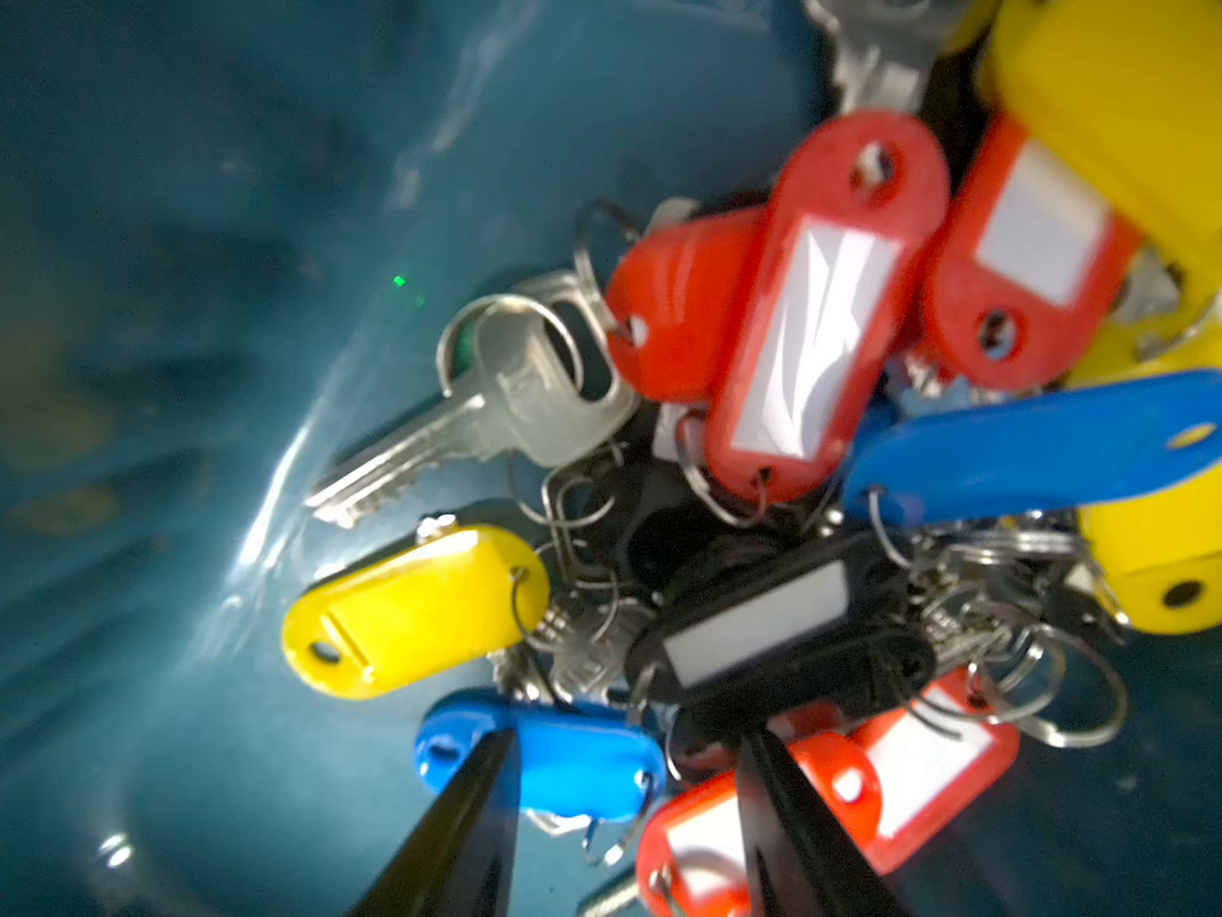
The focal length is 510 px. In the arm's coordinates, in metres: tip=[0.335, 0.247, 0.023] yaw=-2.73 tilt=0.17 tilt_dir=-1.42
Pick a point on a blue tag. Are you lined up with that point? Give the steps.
Blue tag: pixel (566, 763)
Spot straight below the gripper: (647, 750)
Offset right in the picture ≈ -0.015 m
Offset up in the picture ≈ -0.002 m
Picture right, in the arm's axes = (cos(yaw), sin(yaw)) = (cos(-2.73), sin(-2.73)) = (-0.916, -0.400)
Picture up, in the arm's axes = (-sin(yaw), cos(yaw)) = (0.400, -0.916)
Move = offset right × picture right + offset up × picture up = -0.015 × (-0.916, -0.400) + (-0.002) × (0.400, -0.916) = (0.013, 0.008) m
Goal = tip + move = (0.335, 0.247) + (0.013, 0.008) = (0.348, 0.255) m
Distance to move = √(0.013² + 0.008²) = 0.015 m
Lined up (within 0.02 m)? 0.015 < 0.02, so yes
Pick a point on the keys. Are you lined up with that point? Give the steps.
Keys: pixel (803, 357)
Spot straight below the gripper: (647, 750)
Offset right in the picture ≈ 0.019 m
Offset up in the picture ≈ 0.069 m
Picture right, in the arm's axes = (cos(yaw), sin(yaw)) = (cos(-2.73), sin(-2.73)) = (-0.916, -0.400)
Picture up, in the arm's axes = (-sin(yaw), cos(yaw)) = (0.400, -0.916)
Move = offset right × picture right + offset up × picture up = 0.019 × (-0.916, -0.400) + 0.069 × (0.400, -0.916) = (0.010, -0.071) m
Goal = tip + move = (0.335, 0.247) + (0.010, -0.071) = (0.345, 0.176) m
Distance to move = √(0.010² + (-0.071)²) = 0.072 m
Lined up (within 0.02 m)? 0.072 ≥ 0.02, so no
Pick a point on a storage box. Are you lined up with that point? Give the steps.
Storage box: pixel (130, 397)
Spot straight below the gripper: (647, 750)
Offset right in the picture ≈ -0.059 m
Offset up in the picture ≈ 0.065 m
Picture right, in the arm's axes = (cos(yaw), sin(yaw)) = (cos(-2.73), sin(-2.73)) = (-0.916, -0.400)
Picture up, in the arm's axes = (-sin(yaw), cos(yaw)) = (0.400, -0.916)
Move = offset right × picture right + offset up × picture up = -0.059 × (-0.916, -0.400) + 0.065 × (0.400, -0.916) = (0.080, -0.036) m
Goal = tip + move = (0.335, 0.247) + (0.080, -0.036) = (0.415, 0.211) m
Distance to move = √(0.080² + (-0.036)²) = 0.088 m
Lined up (within 0.02 m)? 0.088 ≥ 0.02, so no
